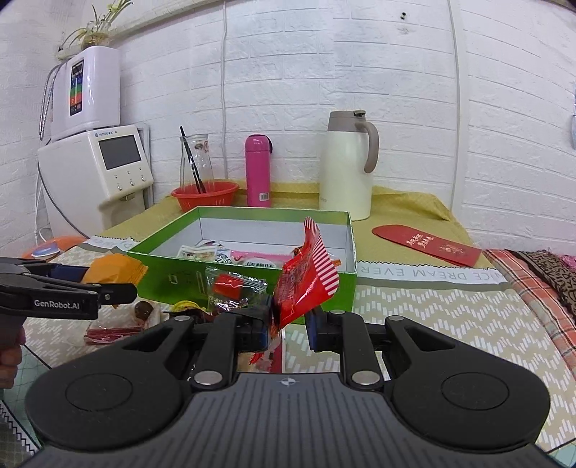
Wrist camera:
The spot at x=373, y=305 appears at a camera distance of 31 cm.
In this image, the depth of the spot at x=472, y=161 is roughly 60 cm.
Relative to the camera, the spot at x=349, y=361 sits at a depth of 6 cm.
From the lens, the spot at x=256, y=280 is about 26 cm away.
From the viewpoint of this photo, the spot at x=115, y=36 is 63 cm away.
The camera's distance to the spot at x=202, y=331 comes out to 8 cm.
The spot at x=480, y=216 lies at roughly 65 cm from the camera.
distance from the spot at x=349, y=361 to the spot at x=373, y=305 is roughly 27 cm
